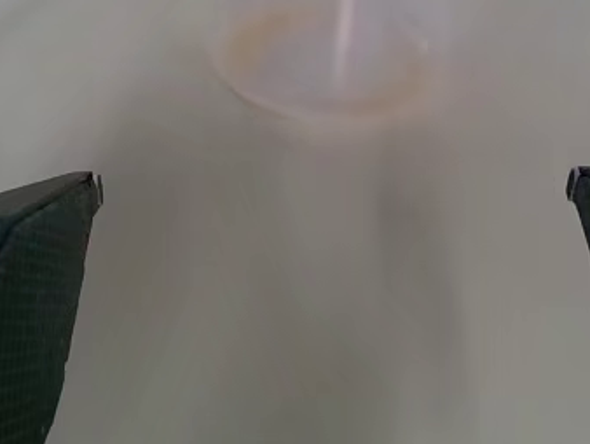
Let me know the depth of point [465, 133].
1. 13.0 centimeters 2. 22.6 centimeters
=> 2
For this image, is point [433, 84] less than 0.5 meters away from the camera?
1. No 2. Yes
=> 2
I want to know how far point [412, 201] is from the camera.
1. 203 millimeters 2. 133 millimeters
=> 1
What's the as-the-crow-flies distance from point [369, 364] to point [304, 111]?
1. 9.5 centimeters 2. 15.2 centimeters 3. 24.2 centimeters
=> 1
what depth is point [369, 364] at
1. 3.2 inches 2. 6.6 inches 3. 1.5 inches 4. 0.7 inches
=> 2
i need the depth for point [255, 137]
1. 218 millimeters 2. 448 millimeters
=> 1
